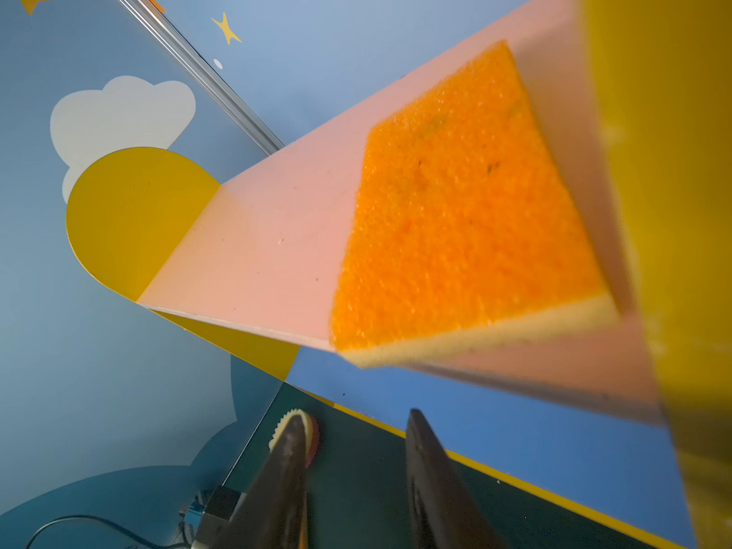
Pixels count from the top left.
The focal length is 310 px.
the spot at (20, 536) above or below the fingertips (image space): below
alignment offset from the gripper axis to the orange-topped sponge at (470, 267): right 3 cm; up 5 cm
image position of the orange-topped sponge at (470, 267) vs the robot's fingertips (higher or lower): higher
